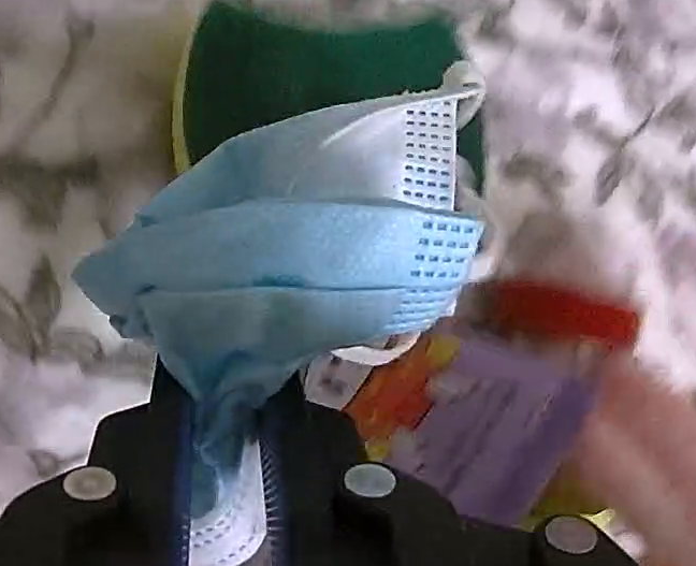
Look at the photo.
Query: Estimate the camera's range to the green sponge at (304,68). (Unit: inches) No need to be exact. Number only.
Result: 7
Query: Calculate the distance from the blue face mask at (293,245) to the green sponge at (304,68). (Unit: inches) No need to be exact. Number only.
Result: 4
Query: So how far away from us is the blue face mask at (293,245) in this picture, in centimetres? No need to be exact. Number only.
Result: 10
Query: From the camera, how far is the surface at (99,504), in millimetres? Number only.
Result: 73
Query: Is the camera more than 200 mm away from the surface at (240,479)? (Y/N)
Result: N.
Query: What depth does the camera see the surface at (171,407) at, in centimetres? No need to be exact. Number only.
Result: 10
